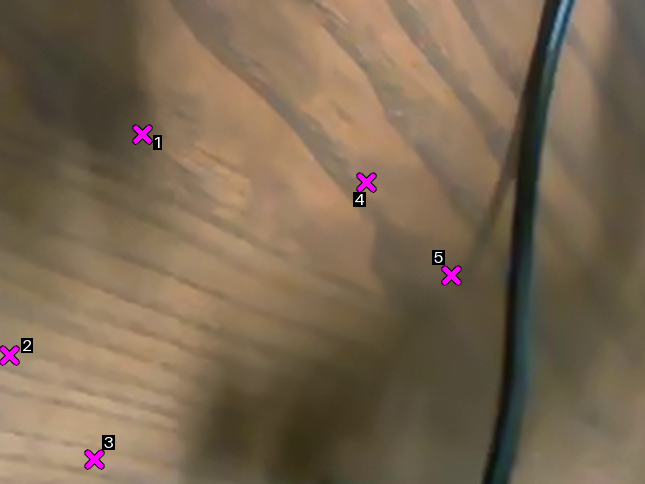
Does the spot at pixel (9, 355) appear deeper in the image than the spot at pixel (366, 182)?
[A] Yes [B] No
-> [B] No
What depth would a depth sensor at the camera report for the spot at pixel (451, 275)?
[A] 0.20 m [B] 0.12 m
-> [A] 0.20 m
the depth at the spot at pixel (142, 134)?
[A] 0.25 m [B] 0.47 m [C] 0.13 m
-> [C] 0.13 m
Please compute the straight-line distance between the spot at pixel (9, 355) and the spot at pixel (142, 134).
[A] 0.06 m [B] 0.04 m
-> [B] 0.04 m
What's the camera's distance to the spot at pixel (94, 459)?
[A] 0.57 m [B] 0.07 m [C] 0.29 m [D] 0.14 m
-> [D] 0.14 m
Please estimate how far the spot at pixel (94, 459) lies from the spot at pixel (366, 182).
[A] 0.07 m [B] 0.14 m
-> [A] 0.07 m
